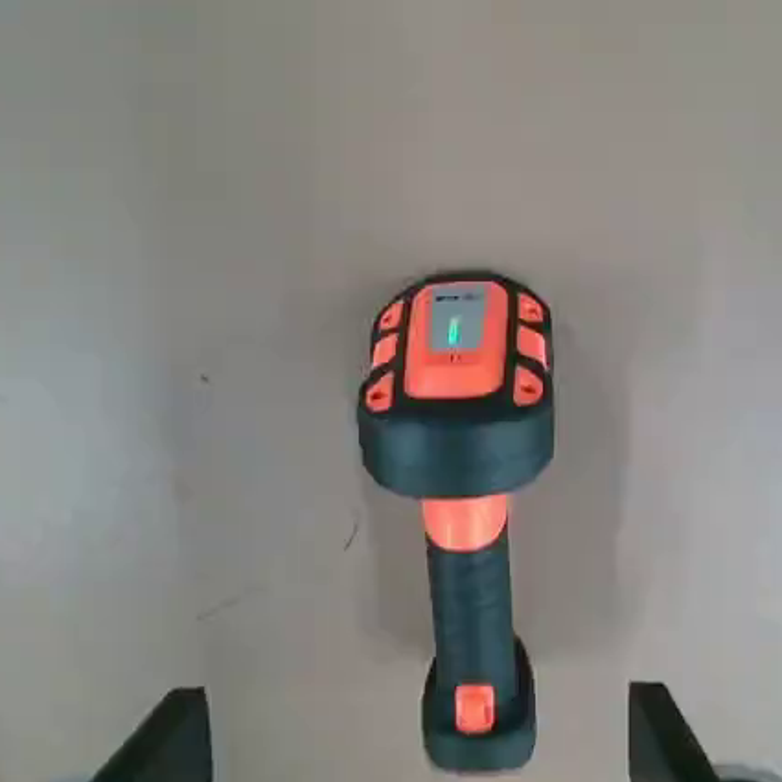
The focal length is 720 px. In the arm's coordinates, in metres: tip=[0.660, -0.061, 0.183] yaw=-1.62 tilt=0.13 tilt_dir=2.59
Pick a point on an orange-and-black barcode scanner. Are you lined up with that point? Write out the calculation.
Orange-and-black barcode scanner: pixel (455, 394)
Spot straight below the gripper: (459, 528)
Error right in the image ≈ 0.000 m
Error up in the image ≈ 0.049 m
Image right, in the arm's axes = (cos(yaw), sin(yaw)) = (cos(-1.62), sin(-1.62)) = (-0.049, -0.999)
Image up, in the arm's axes = (-sin(yaw), cos(yaw)) = (0.999, -0.049)
Move = error right × image right + error up × image up = 0.000 × (-0.049, -0.999) + 0.049 × (0.999, -0.049) = (0.049, -0.002) m
Goal = tip + move = (0.660, -0.061) + (0.049, -0.002) = (0.709, -0.063) m
Length of the move = √(0.049² + (-0.002)²) = 0.049 m
Lined up (within 0.02 m)? 0.049 ≥ 0.02, so no
